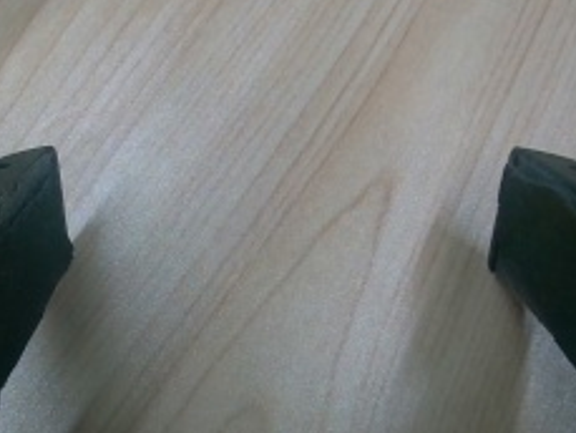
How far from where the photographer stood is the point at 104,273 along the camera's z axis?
0.322ft

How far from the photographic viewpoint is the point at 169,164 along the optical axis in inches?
4.23

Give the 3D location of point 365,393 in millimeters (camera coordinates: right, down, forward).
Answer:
(13, 30, 95)

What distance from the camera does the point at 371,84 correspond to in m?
0.119

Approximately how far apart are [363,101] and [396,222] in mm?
28

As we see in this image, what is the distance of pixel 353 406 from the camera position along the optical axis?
94mm

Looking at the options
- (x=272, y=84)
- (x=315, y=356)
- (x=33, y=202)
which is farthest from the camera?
(x=272, y=84)

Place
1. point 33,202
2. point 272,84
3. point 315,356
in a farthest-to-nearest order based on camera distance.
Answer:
point 272,84
point 315,356
point 33,202

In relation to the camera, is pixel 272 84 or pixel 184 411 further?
pixel 272 84

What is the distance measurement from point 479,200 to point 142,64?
0.076 meters

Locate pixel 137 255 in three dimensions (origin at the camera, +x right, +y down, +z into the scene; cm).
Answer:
(-2.8, 0.7, 10.0)

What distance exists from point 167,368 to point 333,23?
8.3 cm

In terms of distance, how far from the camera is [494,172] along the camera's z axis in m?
0.113

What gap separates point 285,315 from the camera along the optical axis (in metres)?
0.098

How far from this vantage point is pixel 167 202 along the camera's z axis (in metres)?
0.105

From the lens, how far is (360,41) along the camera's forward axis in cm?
12.3

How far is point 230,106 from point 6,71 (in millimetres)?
50

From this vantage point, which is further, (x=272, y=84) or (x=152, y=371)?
(x=272, y=84)

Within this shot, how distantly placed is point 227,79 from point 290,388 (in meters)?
0.064

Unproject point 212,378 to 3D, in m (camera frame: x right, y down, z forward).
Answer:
(-0.013, 0.027, 0.093)

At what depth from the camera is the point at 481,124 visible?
11.7 cm

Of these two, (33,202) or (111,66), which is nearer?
(33,202)

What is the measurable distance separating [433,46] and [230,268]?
0.226ft
